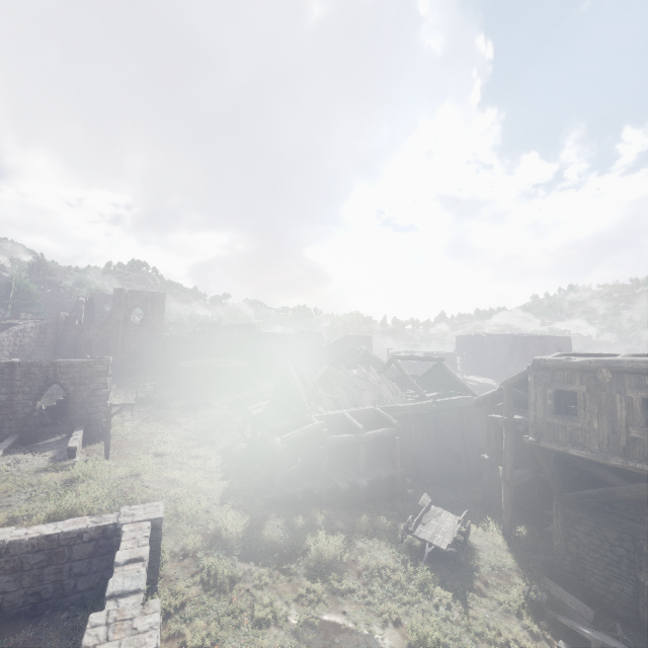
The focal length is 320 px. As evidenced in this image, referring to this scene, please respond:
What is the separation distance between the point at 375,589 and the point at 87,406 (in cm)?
2167

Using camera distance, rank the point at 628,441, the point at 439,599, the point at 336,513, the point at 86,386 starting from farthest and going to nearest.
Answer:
the point at 86,386
the point at 336,513
the point at 439,599
the point at 628,441

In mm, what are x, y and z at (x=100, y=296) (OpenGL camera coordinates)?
(-42033, 5242, -61000)

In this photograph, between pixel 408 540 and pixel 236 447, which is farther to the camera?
pixel 236 447

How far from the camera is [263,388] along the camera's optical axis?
42.2 meters

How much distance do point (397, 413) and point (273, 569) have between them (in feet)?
40.4

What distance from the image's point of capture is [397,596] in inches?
438

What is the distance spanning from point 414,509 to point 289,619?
9.64m

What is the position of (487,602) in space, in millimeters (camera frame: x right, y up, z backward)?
(5757, -9820, -11406)

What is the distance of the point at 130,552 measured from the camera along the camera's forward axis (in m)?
8.60

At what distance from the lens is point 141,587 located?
24.2ft

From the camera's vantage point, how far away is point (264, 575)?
37.6 feet

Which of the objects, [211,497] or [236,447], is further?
[236,447]

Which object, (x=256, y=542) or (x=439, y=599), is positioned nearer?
(x=439, y=599)

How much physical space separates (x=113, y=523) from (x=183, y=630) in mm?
3676

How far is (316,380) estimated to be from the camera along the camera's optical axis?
22.9 m

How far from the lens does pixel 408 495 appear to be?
768 inches

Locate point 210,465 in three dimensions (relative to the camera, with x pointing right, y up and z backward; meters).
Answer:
(-7.25, -8.99, -20.62)

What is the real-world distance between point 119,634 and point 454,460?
85.1 ft

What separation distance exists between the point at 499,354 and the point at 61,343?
63.8 meters

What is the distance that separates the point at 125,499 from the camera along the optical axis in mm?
14469

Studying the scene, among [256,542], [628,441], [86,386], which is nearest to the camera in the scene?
[628,441]

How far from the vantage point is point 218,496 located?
15.9 meters
